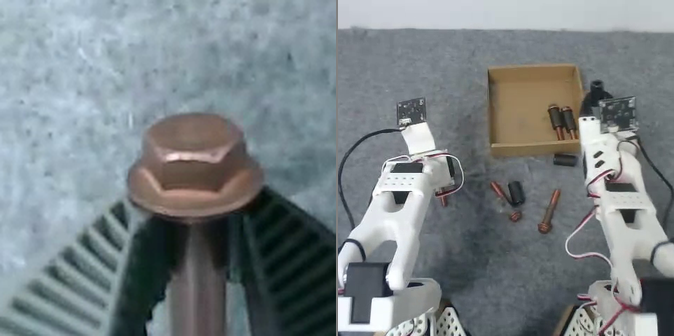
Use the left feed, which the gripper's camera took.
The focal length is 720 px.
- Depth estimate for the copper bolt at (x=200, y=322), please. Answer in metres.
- About 0.124 metres.
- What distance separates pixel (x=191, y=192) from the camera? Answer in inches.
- 4.4 inches from the camera.
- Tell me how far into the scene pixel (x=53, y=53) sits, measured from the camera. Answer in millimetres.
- It's about 135 millimetres away.
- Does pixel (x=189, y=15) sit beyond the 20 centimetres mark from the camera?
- no
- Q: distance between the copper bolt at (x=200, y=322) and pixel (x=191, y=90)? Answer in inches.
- approx 1.7 inches
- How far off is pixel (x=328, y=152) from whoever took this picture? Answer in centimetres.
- 13.6 centimetres.
